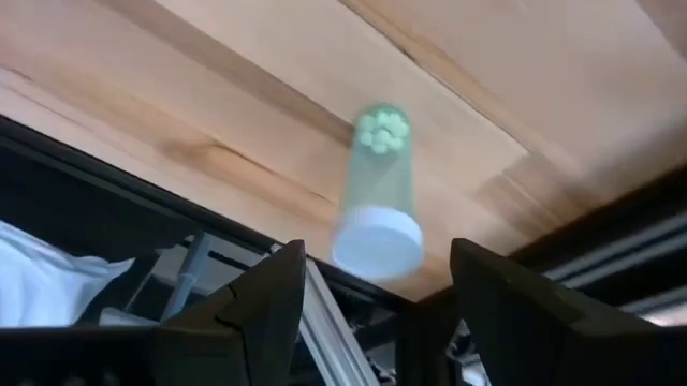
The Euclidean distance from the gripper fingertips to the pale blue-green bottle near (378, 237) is 0.015 metres.
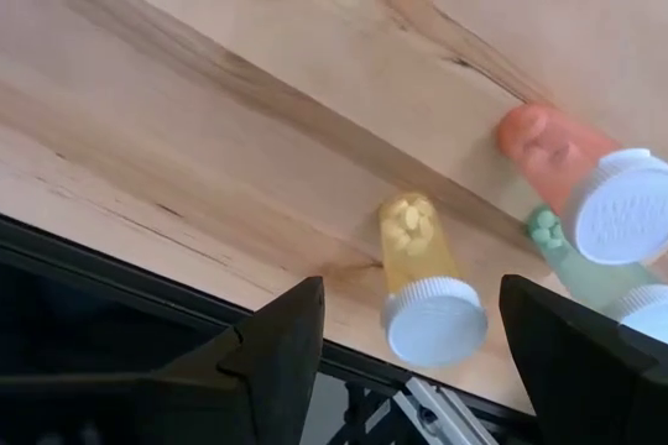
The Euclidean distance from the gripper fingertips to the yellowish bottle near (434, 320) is 0.010 metres.
